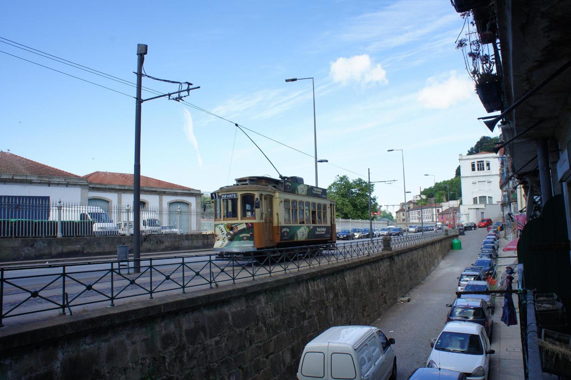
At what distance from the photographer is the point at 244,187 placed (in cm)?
1619

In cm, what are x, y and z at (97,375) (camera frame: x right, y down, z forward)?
(-310, 306, 671)

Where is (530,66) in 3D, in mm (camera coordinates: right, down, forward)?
(2571, -1292, 4281)

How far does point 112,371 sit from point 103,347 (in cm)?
46

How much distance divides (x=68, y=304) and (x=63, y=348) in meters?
0.75

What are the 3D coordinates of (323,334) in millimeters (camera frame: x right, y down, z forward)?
(990, 3716, 10508)

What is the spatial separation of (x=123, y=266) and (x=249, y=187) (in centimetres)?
540

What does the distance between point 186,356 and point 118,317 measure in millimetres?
1959

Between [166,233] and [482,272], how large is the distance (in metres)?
18.5

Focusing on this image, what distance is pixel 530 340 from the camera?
2840mm

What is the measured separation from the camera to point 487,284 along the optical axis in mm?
18984

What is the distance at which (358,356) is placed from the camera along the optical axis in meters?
9.40

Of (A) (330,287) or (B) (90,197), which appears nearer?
(A) (330,287)

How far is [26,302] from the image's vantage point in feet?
26.7

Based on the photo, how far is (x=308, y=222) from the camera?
19688 millimetres

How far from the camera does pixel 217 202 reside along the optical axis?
16656 millimetres

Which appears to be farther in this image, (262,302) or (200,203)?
(200,203)

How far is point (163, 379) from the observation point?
25.6 ft

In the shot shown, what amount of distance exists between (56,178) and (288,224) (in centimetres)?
1562

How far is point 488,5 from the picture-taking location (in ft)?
23.8

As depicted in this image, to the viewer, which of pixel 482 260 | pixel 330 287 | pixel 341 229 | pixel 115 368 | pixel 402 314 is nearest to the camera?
pixel 115 368

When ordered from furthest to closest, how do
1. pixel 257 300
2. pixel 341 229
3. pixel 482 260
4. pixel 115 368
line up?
pixel 341 229 > pixel 482 260 > pixel 257 300 > pixel 115 368

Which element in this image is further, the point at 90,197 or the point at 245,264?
the point at 90,197
